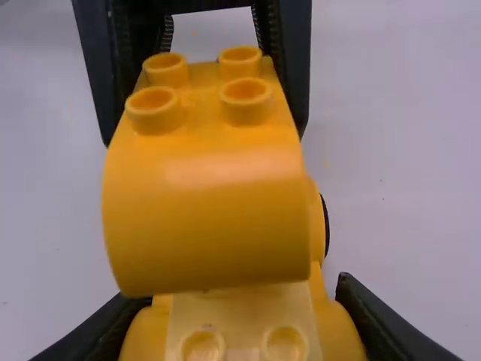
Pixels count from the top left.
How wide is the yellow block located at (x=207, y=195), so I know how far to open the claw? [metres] Approx. 0.03 m
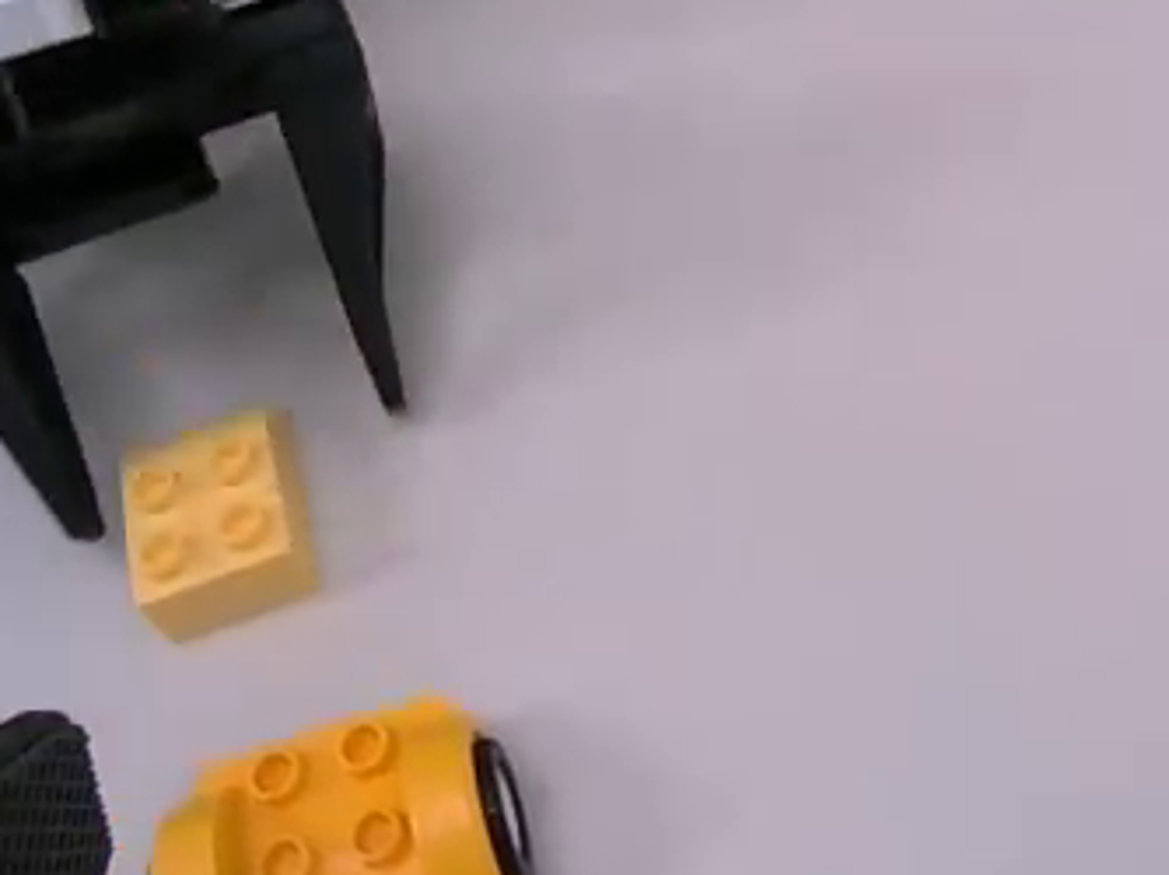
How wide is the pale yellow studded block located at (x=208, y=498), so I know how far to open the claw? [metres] Approx. 0.03 m
